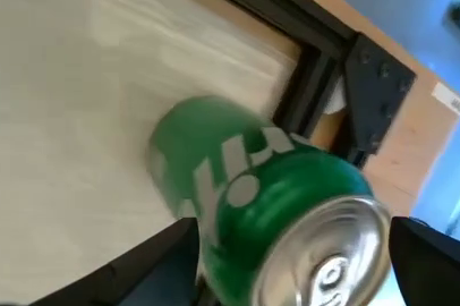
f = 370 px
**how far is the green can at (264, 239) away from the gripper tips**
1.3 cm

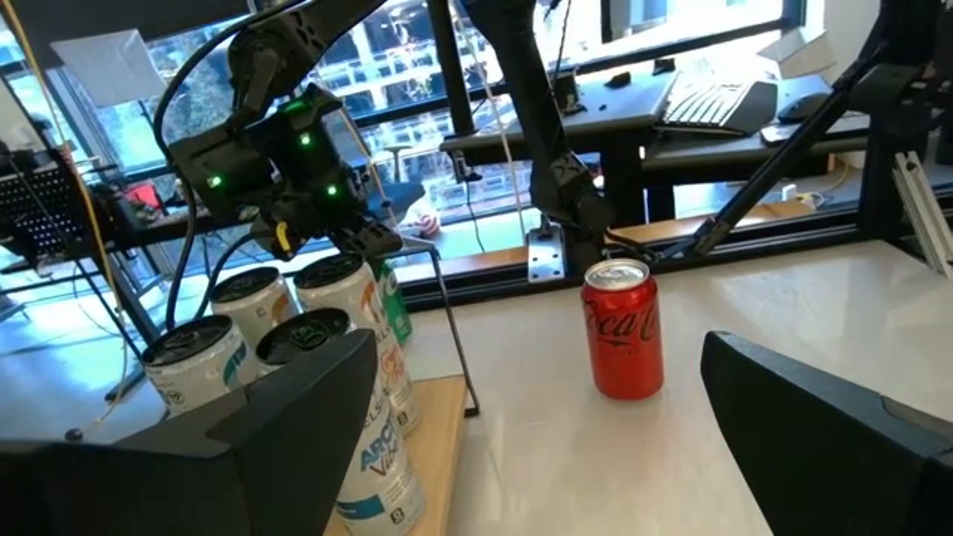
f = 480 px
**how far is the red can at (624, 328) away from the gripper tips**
31.7 cm

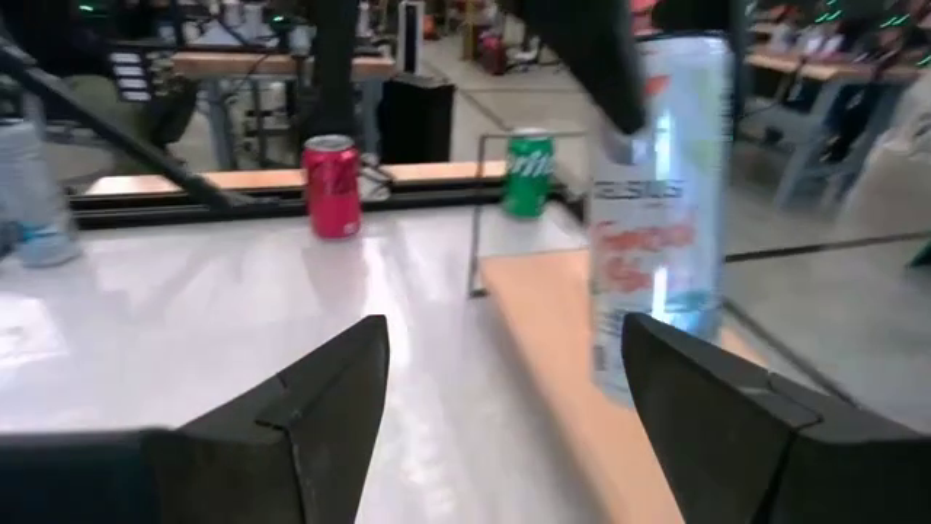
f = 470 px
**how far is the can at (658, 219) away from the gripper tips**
11.2 cm

